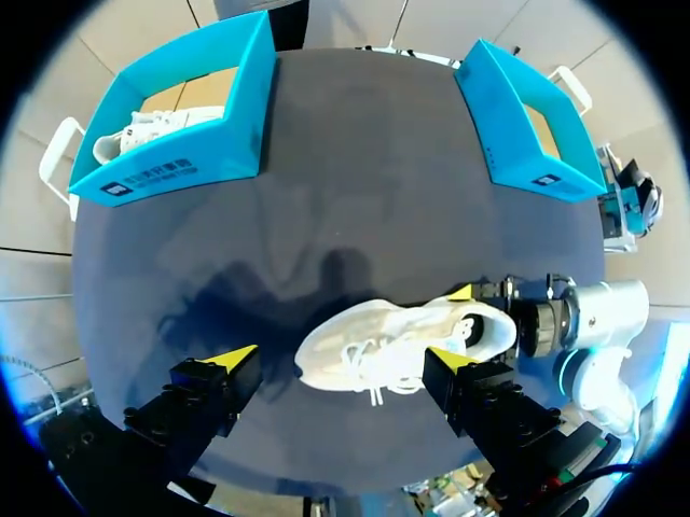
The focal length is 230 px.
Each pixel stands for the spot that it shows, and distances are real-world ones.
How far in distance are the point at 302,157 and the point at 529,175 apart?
1.299 feet

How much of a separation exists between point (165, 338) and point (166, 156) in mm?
290

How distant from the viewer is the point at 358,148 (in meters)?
0.325

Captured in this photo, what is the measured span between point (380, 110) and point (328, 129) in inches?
4.08

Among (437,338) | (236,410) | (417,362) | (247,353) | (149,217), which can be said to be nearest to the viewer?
(236,410)

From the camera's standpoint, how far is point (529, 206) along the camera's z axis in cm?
35.3

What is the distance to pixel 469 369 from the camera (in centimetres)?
7.3

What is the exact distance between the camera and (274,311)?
0.306m

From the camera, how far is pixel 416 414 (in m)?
0.318

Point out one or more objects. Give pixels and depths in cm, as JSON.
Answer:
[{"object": "shoe", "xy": [399, 345], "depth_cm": 22.3}]

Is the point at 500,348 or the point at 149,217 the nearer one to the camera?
the point at 500,348

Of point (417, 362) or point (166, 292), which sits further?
point (166, 292)

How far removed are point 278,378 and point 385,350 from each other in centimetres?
18.0

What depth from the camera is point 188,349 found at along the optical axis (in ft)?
0.954

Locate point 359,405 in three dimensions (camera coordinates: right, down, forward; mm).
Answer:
(25, 225, 310)

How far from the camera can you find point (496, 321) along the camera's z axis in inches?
9.74

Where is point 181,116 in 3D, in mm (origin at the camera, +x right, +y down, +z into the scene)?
(-237, -216, 218)

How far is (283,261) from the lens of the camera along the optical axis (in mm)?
310
